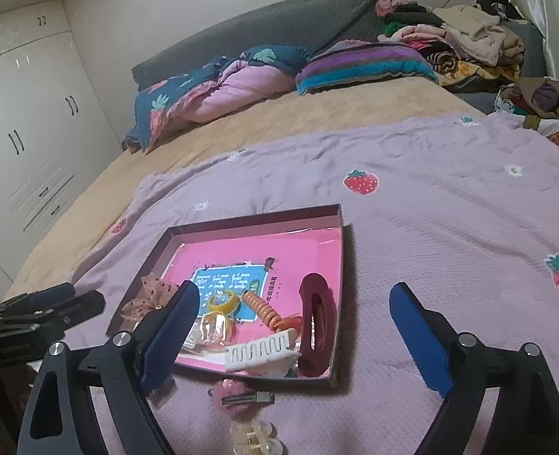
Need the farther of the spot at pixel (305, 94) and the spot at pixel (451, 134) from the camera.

the spot at pixel (305, 94)

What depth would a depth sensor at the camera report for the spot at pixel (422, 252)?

about 10.4 inches

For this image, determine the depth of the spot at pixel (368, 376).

about 7.6 inches

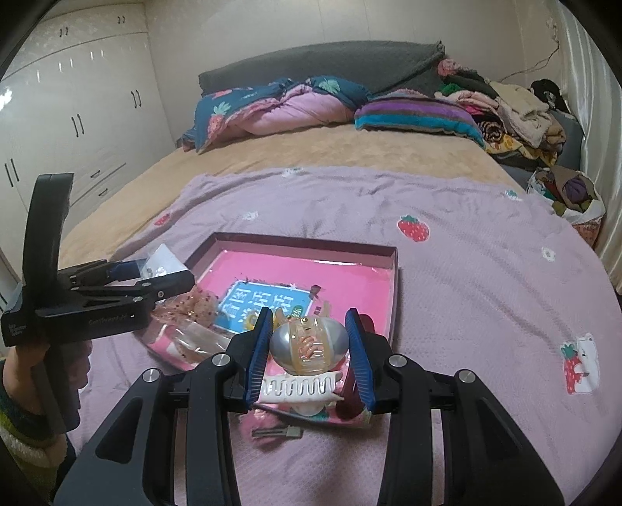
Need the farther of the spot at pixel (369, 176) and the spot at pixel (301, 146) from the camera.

the spot at pixel (301, 146)

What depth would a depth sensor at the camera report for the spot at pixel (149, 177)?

about 41.3 inches

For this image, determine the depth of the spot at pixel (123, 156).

about 67.3 inches

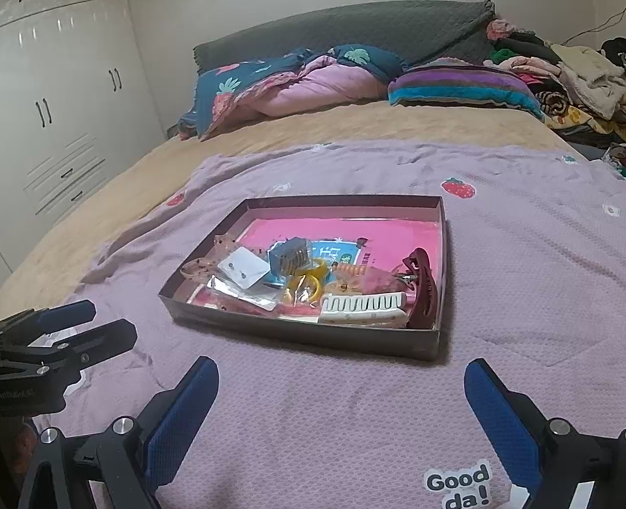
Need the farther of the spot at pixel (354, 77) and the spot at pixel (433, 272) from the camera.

the spot at pixel (354, 77)

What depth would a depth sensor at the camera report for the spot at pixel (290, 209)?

about 18.3 inches

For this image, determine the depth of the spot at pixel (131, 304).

about 15.2 inches

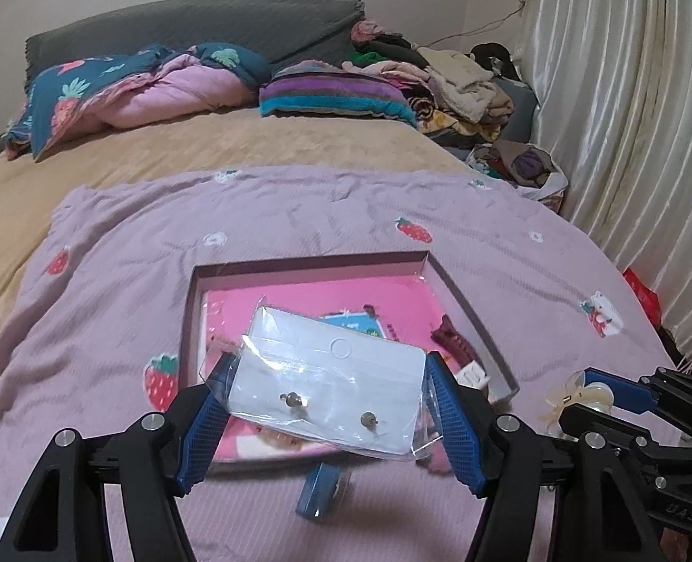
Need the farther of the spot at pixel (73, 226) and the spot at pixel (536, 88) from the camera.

the spot at pixel (536, 88)

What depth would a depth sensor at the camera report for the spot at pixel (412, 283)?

about 16.9 inches

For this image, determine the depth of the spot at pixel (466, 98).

about 58.1 inches

